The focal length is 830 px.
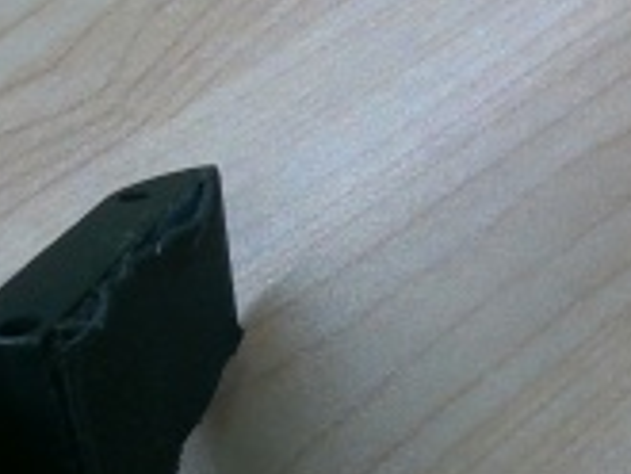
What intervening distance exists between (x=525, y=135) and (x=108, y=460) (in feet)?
0.22

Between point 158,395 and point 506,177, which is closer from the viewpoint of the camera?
point 158,395

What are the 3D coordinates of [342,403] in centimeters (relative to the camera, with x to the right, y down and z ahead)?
(0.4, 2.0, 10.0)

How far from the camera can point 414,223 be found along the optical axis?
0.11m

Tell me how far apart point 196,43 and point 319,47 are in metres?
0.02

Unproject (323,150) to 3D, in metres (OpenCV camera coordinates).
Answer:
(0.002, -0.012, 0.115)

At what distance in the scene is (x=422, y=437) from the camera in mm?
96

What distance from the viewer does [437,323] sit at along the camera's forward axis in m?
0.10

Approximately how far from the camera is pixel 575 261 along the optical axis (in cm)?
10.1

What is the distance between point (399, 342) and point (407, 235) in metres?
0.01

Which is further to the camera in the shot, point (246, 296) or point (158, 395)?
point (246, 296)

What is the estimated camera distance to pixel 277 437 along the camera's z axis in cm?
10.0

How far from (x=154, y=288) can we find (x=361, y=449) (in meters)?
0.04

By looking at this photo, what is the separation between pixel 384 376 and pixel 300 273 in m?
0.02

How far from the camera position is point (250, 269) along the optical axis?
4.31 inches

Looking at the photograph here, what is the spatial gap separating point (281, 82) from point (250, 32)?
10 millimetres

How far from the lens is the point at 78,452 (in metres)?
0.07

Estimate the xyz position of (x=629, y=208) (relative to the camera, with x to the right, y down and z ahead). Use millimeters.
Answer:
(41, -4, 103)

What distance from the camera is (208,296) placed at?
3.42 inches

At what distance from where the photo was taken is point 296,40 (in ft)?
0.41
